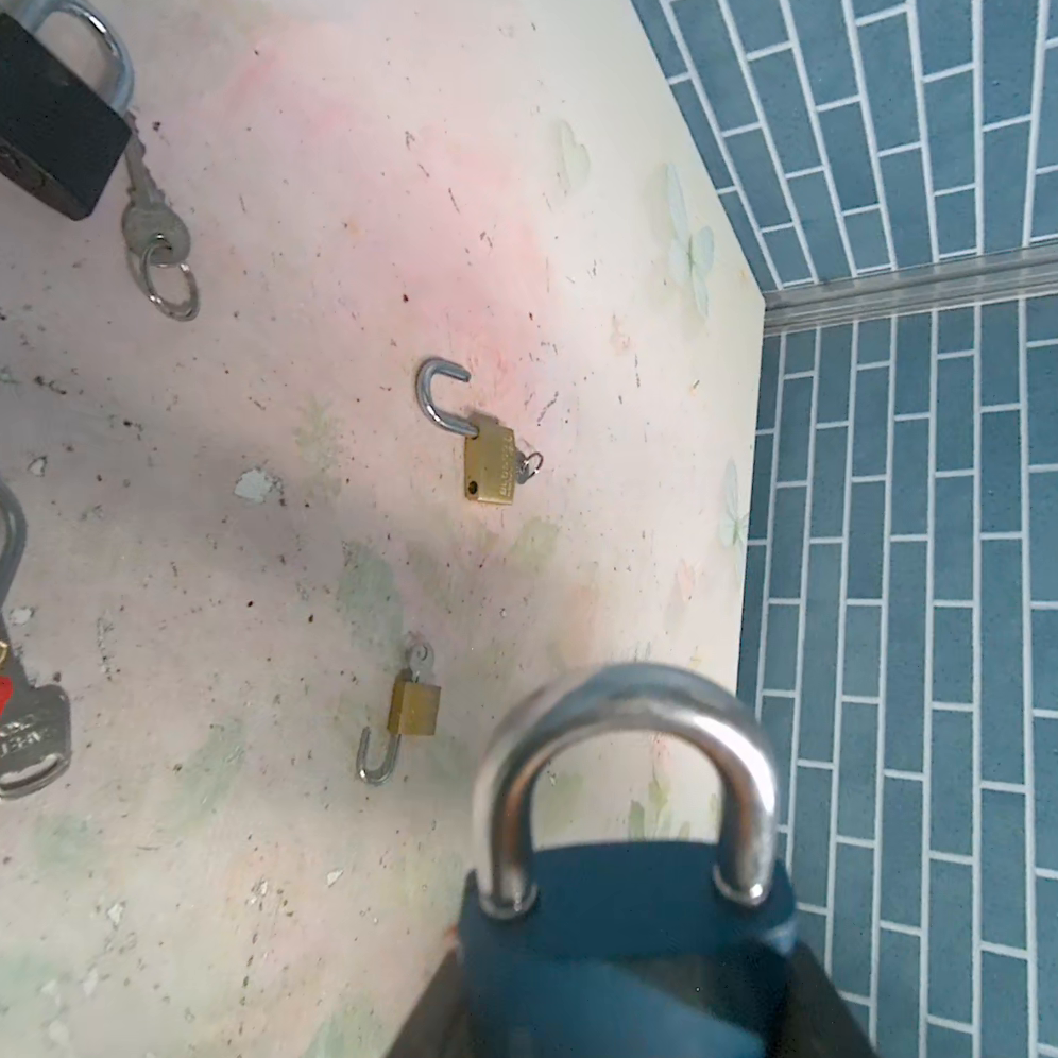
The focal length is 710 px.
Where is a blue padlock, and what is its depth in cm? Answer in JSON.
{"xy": [623, 946], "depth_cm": 7.4}
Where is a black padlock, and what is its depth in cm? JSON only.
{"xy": [21, 111], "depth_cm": 17.2}
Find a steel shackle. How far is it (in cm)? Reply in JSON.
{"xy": [637, 695], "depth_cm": 6.8}
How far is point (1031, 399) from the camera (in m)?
0.704
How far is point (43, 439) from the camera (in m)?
0.186
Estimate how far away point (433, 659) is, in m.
0.315
